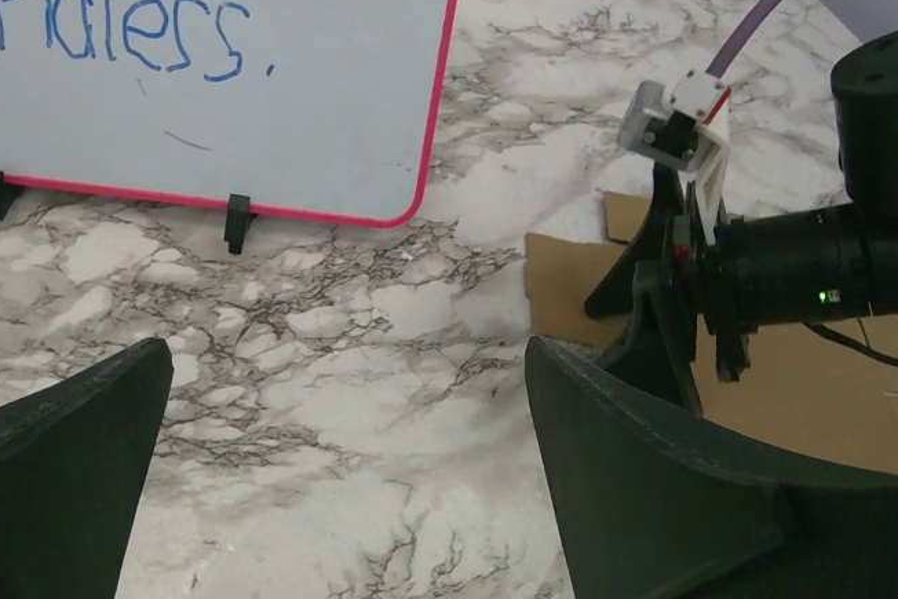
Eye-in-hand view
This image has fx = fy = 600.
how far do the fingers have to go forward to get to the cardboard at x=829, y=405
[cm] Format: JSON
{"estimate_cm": 12.0}
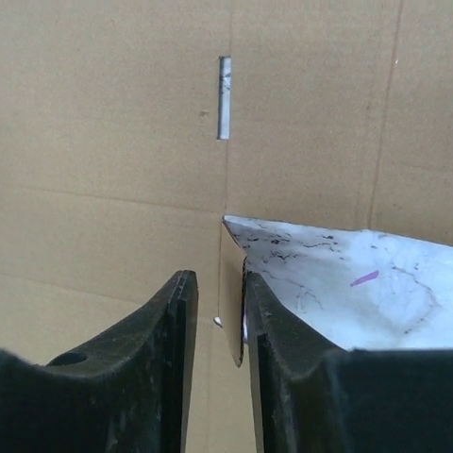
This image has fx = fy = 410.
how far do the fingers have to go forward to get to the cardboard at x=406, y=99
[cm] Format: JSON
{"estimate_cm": 3.9}
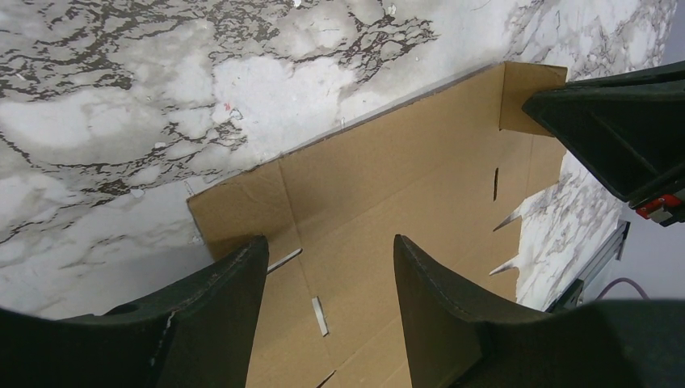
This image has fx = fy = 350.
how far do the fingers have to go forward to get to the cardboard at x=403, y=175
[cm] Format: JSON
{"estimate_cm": 5.6}
